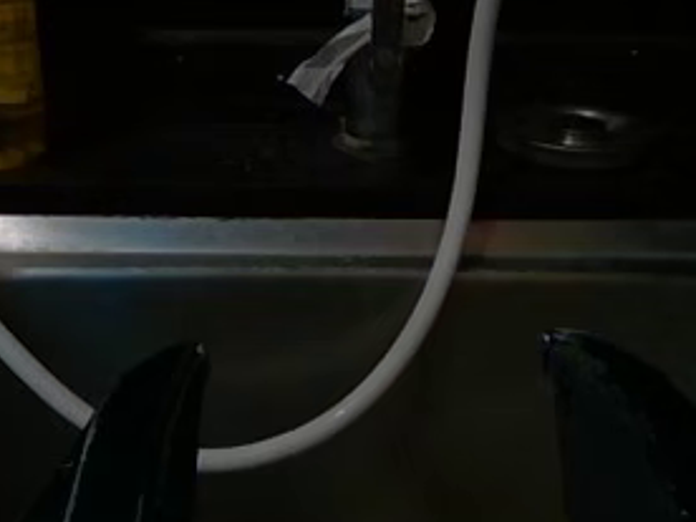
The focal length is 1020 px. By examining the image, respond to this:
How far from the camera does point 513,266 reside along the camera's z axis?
18.29 inches

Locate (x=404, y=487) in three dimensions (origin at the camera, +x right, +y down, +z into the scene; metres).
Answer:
(0.027, 0.111, 0.502)

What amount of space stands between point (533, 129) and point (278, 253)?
14.4 centimetres

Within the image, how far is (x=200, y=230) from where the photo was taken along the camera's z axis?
1.536ft

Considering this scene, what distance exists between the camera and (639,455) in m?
0.087

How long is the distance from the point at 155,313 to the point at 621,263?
0.708 ft

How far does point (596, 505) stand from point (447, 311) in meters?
0.367

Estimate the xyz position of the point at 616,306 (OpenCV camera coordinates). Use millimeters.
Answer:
(121, 20, 469)

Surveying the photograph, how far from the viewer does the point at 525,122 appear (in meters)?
0.514

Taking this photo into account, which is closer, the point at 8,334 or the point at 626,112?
the point at 8,334

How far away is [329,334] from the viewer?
18.90 inches

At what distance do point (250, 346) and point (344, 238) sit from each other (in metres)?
0.068

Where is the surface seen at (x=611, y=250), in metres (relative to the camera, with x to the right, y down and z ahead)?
(0.120, -0.005, 0.471)

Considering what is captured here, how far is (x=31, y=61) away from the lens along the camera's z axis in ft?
1.548

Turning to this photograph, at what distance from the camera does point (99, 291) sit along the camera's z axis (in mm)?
462

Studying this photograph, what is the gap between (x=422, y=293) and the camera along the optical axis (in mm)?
455

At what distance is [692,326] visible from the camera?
47.2 centimetres

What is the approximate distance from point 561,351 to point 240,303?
0.372 m

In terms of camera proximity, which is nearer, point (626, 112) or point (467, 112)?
point (467, 112)

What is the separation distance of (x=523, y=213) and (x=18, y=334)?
241mm
